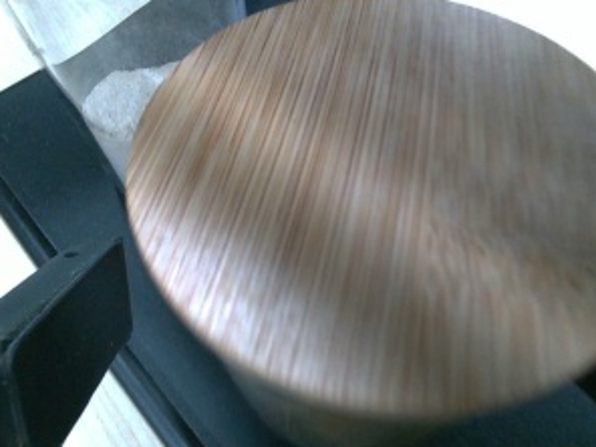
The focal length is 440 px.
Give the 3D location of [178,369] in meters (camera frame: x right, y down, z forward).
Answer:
(-0.035, 0.043, 0.128)

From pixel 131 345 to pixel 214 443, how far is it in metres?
0.038

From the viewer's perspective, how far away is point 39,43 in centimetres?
10.2

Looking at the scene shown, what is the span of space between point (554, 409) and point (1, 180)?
7.81 inches

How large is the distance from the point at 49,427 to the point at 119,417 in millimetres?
74

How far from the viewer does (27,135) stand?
17.8 cm

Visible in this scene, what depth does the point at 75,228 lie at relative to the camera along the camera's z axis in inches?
6.06

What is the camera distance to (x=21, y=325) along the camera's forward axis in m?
0.060

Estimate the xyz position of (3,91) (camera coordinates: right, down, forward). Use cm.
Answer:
(-13.2, -5.9, 19.2)

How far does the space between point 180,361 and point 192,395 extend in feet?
0.035

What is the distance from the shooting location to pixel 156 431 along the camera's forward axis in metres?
0.116

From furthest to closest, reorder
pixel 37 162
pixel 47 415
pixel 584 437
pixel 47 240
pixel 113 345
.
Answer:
pixel 37 162 → pixel 47 240 → pixel 584 437 → pixel 113 345 → pixel 47 415

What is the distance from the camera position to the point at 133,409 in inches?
5.20

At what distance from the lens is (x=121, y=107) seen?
11.3 centimetres

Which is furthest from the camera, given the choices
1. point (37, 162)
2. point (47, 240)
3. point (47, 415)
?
point (37, 162)

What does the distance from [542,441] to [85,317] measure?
0.383 feet

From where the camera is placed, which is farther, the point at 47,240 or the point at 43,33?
the point at 47,240

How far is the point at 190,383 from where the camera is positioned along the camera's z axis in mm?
126

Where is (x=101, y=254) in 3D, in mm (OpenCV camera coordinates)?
(-36, 6, 80)

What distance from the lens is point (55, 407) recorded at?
6.6 cm

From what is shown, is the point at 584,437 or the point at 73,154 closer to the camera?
the point at 584,437

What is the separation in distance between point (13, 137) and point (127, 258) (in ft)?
0.270
